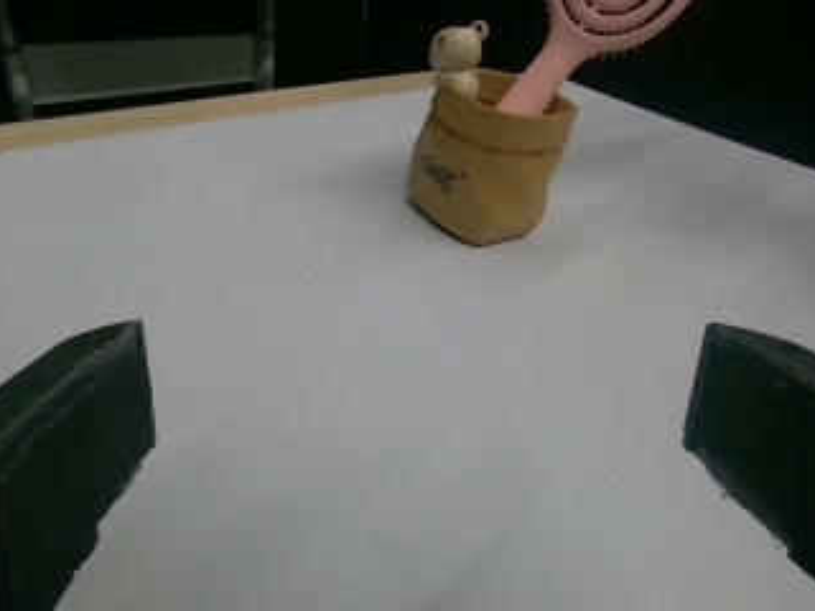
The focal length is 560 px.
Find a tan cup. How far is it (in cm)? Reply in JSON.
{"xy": [487, 154], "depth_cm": 28.3}
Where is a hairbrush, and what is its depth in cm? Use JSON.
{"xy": [584, 29], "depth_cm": 28.2}
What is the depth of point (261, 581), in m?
0.16
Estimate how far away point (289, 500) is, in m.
0.18
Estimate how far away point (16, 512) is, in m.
0.06
